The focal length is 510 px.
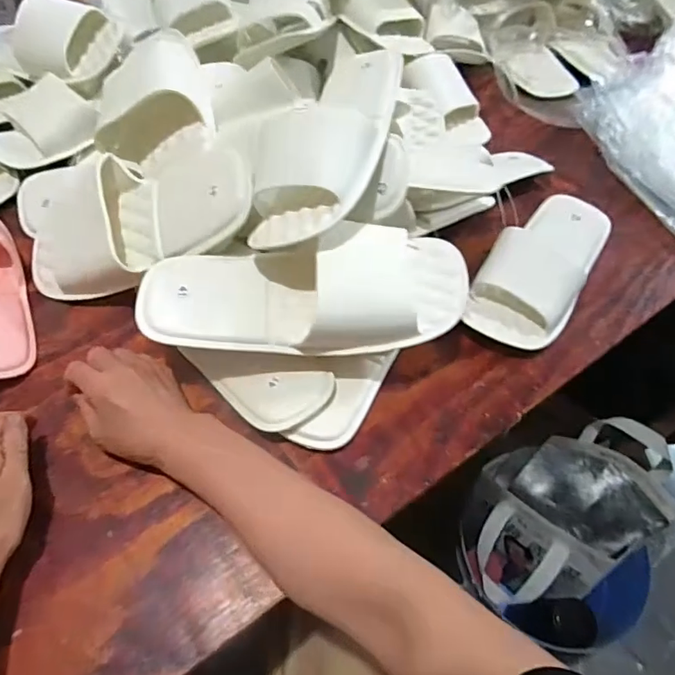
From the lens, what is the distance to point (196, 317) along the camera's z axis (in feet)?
1.394

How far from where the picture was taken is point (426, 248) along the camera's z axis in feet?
1.514

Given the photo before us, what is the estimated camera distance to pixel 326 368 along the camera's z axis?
0.475 metres

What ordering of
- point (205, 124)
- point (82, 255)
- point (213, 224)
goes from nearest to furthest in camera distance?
point (213, 224) → point (205, 124) → point (82, 255)

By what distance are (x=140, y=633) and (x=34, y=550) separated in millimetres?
105

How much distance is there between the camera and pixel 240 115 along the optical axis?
1.640 feet

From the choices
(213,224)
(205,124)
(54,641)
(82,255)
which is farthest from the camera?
(82,255)

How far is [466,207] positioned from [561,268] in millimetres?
118

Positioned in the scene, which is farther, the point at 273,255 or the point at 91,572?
the point at 273,255

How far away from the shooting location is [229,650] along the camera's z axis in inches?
36.19

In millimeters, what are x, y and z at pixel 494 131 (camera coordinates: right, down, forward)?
(213, -279, 698)

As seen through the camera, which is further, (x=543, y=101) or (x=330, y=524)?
(x=543, y=101)

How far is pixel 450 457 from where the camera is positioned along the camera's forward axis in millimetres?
440

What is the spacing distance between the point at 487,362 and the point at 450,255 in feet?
0.364

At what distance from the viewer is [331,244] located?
1.340ft

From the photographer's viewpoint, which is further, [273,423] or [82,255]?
[82,255]

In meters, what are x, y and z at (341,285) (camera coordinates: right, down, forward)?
(0.003, -0.041, 0.410)

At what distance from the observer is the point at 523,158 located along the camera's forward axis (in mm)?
603

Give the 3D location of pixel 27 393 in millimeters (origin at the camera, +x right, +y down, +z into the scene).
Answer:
(-275, 49, 456)

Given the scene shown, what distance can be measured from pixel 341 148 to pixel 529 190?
31.1cm

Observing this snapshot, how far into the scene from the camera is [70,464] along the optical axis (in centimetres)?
42.3

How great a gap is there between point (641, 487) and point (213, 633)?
2.189 ft

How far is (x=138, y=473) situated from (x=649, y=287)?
1.765 feet
